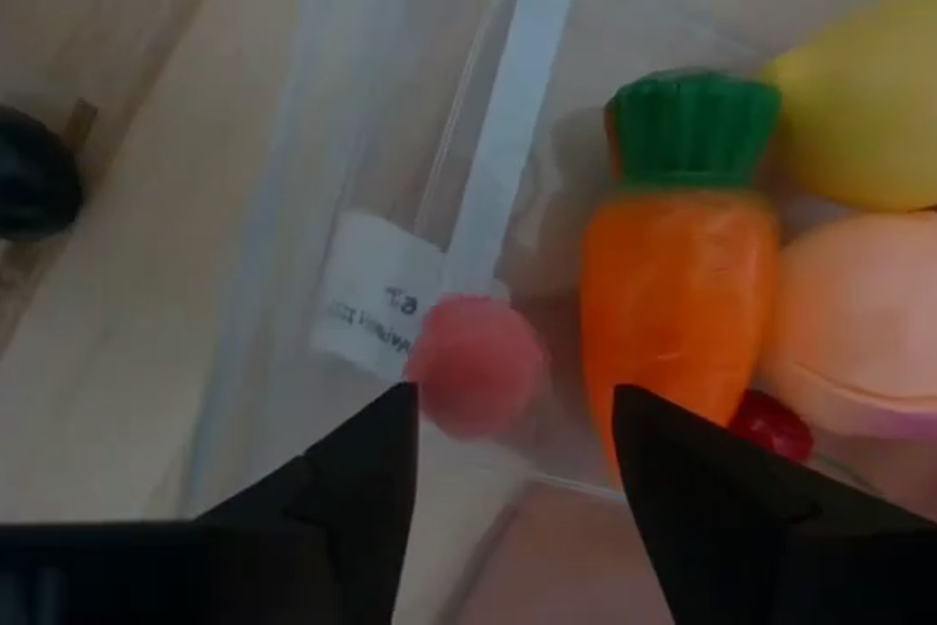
### Quick one: tapping the yellow lemon seen at (904, 105) to move it farther from the white label seen at (373, 311). left or right side, as seen in the image?
Left

### If the yellow lemon seen at (904, 105) were moved to the opposite side of the gripper, would it then be to the right of the gripper from the camera's view?
No

### If the camera pans right, will the peach-orange ball seen at (880, 341) drift toward the middle of the frame?
Yes

### If this photo were printed on thin paper and held up to a light, would the peach-orange ball seen at (880, 341) look to the right or left of the white label seen at (373, 311) when seen from the back?
Left

